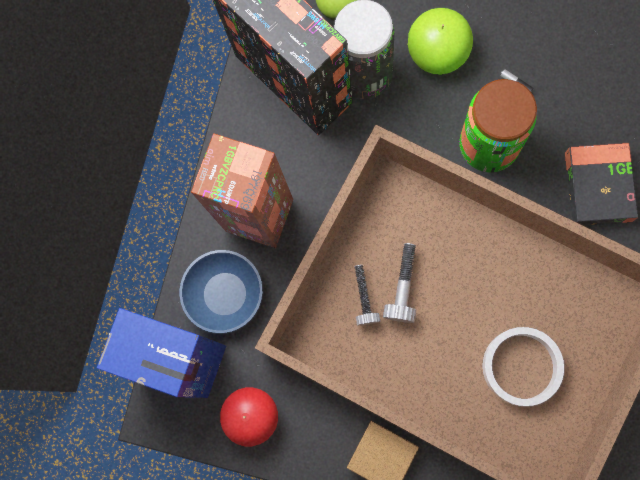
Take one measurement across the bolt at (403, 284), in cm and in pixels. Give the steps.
Actual span ≈ 9.6 cm
Edges: (398, 320), (409, 243)
Apparent span = √((409 - 398)² + (320 - 243)²) = 78 px
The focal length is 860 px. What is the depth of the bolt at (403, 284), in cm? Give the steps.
Distance = focal length · actual span / apparent span = 860 · 9.6 / 78 = 105.8 cm
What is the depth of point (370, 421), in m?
1.033
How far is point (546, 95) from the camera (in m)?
1.095
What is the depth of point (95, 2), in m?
1.421
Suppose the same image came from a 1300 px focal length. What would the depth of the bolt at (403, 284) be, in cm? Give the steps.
Distance = focal length · actual span / apparent span = 1300 · 9.6 / 78 = 160.0 cm
